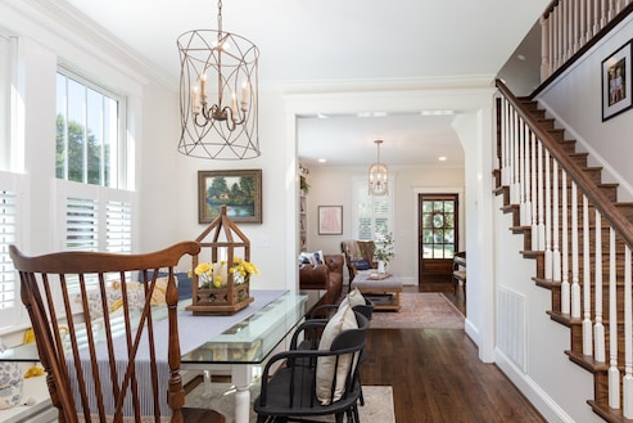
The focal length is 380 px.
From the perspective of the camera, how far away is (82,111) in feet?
9.69

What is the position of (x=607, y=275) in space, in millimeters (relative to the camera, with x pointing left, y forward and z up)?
(-1777, 2104, -391)

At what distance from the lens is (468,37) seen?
2753 millimetres

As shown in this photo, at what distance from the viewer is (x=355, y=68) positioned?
3326mm

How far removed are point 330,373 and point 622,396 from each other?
1419 mm

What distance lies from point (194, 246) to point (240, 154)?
2532 mm

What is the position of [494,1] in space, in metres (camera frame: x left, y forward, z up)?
(-1.13, 2.31, 1.31)

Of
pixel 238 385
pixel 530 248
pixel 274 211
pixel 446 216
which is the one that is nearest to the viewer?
pixel 238 385

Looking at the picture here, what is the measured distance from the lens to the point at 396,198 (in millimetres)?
8447

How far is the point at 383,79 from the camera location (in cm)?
349

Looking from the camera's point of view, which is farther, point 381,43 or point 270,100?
point 270,100

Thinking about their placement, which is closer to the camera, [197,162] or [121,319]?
[121,319]

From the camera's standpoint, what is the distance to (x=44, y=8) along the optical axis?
2.48 metres

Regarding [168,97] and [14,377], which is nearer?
[14,377]

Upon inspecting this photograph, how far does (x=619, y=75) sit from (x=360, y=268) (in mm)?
5706

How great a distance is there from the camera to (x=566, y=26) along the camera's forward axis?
12.3 feet

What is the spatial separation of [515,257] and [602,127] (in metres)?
1.40

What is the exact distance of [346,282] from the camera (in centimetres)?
821

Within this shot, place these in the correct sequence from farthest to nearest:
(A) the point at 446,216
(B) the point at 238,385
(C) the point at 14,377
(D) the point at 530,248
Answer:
(A) the point at 446,216, (D) the point at 530,248, (C) the point at 14,377, (B) the point at 238,385

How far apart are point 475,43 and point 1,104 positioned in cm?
310

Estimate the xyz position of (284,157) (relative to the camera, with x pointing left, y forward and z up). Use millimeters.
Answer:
(292, 3695, 514)

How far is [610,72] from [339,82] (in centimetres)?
230

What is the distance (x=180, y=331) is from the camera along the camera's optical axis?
72.7 inches
